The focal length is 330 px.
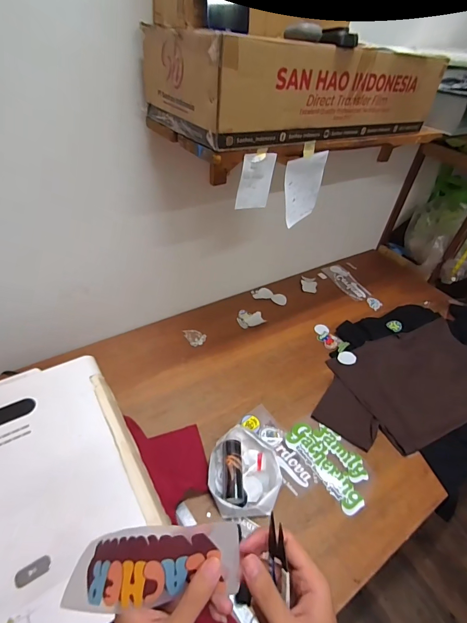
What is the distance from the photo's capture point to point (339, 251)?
157.7 centimetres

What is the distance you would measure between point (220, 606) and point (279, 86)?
0.693 metres

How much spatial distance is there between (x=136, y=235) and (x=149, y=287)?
0.624 ft

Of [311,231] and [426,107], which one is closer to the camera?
[426,107]

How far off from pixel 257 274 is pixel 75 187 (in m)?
0.720

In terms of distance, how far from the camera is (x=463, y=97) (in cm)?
85.0

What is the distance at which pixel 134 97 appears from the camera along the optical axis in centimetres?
78.1

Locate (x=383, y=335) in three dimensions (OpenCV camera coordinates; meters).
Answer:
(0.558, 0.088, 1.220)

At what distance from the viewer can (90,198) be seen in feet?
2.848

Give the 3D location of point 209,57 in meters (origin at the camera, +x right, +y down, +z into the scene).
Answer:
(-0.036, -0.382, 0.493)

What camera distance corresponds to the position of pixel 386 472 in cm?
84.8

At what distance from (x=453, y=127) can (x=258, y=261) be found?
0.702m

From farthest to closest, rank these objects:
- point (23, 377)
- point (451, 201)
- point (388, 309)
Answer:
1. point (451, 201)
2. point (388, 309)
3. point (23, 377)

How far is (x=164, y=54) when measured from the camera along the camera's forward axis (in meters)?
0.593

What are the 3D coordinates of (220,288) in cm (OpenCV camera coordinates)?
(-5.1, -8.7, 125.8)

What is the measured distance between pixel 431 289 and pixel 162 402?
4.294 feet

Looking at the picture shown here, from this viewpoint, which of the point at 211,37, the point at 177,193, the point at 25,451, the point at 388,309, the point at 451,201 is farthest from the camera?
the point at 451,201

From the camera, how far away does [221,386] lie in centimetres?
99.3

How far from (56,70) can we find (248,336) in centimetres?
86.8

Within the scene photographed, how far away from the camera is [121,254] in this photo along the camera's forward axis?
101.3cm

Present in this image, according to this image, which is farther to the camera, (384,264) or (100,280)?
(384,264)

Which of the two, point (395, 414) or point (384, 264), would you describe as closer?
point (395, 414)

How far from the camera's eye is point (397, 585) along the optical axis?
1.340 meters
